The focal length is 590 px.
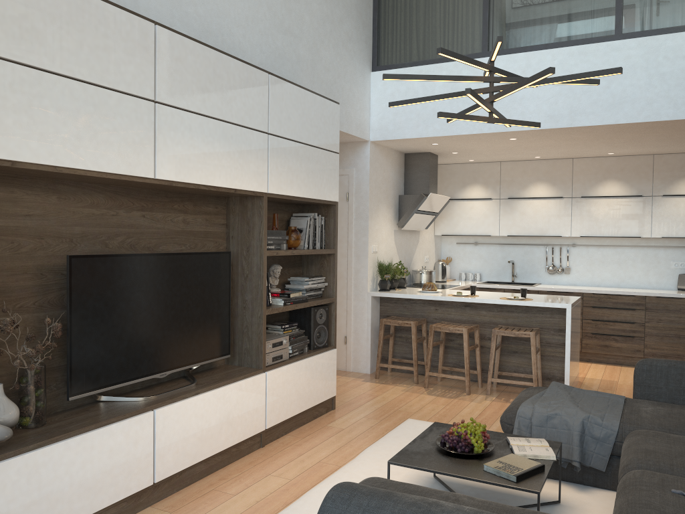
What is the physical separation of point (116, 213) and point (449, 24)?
3923 mm

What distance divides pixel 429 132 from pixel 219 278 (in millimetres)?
2918

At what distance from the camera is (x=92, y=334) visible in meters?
2.94

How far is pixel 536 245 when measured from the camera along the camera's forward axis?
25.1 feet

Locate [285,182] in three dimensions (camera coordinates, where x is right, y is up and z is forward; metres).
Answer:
(-0.39, 0.51, 4.09)

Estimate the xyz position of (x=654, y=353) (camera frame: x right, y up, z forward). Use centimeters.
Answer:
(344, -107, 654)

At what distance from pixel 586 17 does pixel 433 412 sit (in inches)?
143

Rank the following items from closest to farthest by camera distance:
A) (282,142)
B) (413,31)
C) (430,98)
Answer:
(430,98)
(282,142)
(413,31)

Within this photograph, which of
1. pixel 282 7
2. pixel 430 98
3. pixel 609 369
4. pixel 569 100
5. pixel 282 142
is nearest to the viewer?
pixel 430 98

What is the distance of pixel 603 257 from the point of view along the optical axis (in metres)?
7.30

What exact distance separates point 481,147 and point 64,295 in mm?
4714

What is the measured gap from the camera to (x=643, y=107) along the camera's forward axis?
4923mm

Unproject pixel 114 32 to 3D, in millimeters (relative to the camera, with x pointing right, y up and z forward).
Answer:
(-1062, 1047, 2767)

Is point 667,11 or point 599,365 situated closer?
point 667,11

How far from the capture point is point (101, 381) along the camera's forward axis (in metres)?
2.99

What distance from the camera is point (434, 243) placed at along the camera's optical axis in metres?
7.98

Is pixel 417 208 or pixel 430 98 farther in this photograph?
pixel 417 208

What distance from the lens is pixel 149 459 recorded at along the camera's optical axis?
3032 millimetres

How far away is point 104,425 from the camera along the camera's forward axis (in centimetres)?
279

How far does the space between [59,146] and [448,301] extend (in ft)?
13.9

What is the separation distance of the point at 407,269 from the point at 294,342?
3008mm

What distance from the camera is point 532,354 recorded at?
5.20 meters

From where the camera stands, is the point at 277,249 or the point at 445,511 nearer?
the point at 445,511
